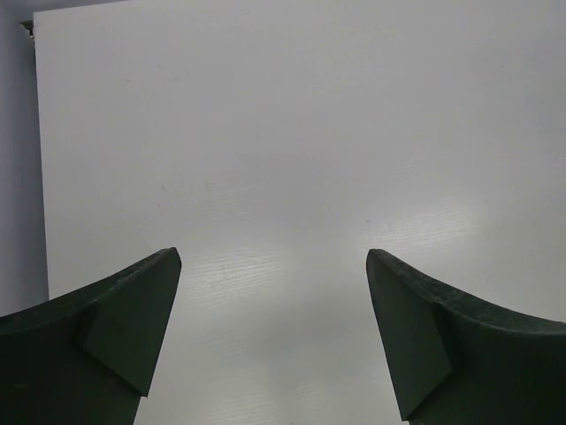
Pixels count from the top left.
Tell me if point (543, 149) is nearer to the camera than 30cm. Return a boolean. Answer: false
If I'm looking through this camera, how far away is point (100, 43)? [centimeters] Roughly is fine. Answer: 48
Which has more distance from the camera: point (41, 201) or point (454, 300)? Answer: point (41, 201)
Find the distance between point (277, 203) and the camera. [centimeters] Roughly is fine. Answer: 44
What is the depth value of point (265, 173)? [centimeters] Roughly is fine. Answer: 45
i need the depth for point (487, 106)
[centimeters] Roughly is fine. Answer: 48
